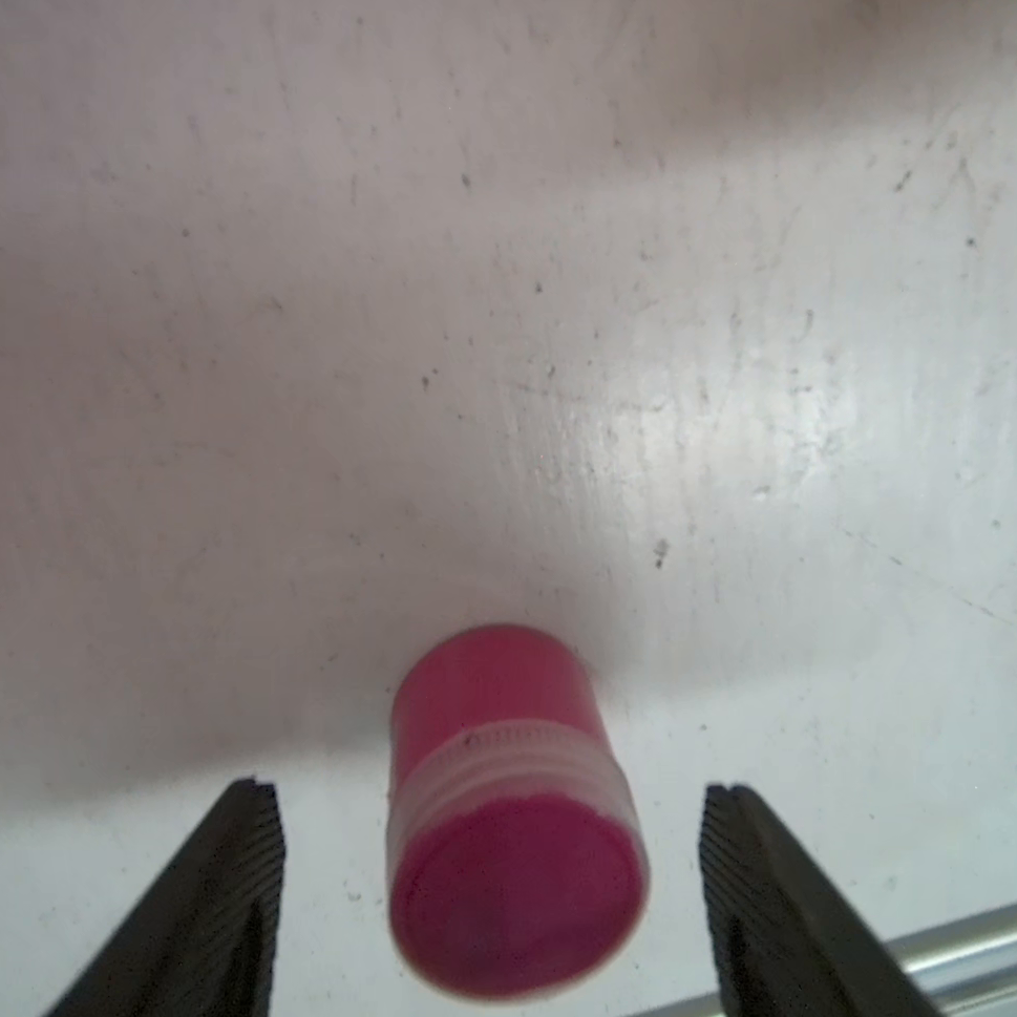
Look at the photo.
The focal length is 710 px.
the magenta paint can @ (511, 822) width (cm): 3.1
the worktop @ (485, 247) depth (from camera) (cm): 9.4
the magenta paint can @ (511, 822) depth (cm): 8.4
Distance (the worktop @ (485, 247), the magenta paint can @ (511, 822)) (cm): 6.7
